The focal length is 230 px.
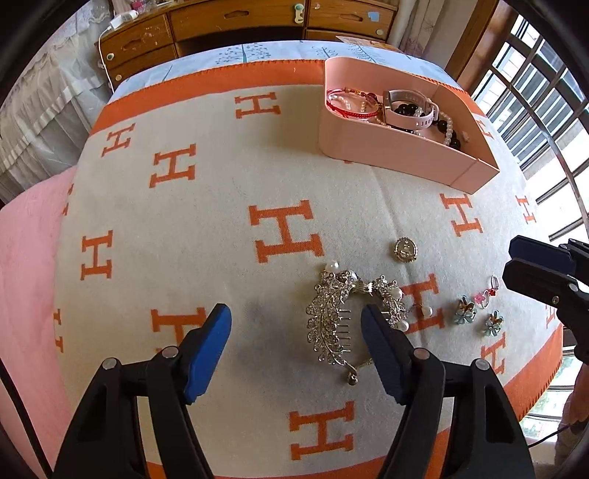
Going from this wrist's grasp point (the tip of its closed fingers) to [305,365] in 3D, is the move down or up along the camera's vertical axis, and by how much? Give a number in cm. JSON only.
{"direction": "down", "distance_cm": 4.0}

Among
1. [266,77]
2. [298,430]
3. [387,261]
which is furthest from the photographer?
[266,77]

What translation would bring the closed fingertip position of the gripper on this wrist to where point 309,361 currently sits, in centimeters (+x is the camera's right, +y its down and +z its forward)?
(1.1, 3.8, 0.4)

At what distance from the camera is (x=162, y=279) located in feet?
0.478

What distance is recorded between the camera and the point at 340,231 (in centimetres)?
16.2

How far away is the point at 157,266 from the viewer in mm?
148

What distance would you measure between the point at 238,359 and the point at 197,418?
2.33 inches

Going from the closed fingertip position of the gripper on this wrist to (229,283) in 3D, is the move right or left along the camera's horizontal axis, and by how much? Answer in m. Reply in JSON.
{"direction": "left", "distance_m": 0.042}

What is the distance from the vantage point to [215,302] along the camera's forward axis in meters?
0.143

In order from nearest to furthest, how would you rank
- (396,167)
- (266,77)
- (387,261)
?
(387,261), (396,167), (266,77)

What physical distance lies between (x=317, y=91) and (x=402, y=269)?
0.213m

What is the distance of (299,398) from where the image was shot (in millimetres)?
127

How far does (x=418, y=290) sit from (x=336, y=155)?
5.02 inches

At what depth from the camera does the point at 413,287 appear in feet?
0.498

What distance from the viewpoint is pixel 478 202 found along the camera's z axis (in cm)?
18.2

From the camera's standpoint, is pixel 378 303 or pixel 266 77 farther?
pixel 266 77

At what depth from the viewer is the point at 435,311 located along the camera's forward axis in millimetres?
147

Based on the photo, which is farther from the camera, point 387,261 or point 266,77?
point 266,77

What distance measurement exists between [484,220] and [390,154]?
132mm

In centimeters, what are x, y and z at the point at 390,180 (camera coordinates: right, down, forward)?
(8.6, -6.1, 17.9)

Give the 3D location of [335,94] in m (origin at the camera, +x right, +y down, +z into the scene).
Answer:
(0.048, -0.174, 0.207)

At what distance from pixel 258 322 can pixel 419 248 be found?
0.134 m

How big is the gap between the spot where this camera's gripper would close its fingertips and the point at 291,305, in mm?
15

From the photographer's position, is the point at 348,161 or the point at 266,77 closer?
the point at 348,161

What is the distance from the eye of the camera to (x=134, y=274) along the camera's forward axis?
145 mm

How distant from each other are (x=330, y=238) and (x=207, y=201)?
0.323ft

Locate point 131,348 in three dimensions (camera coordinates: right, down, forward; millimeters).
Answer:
(-123, 75, 128)
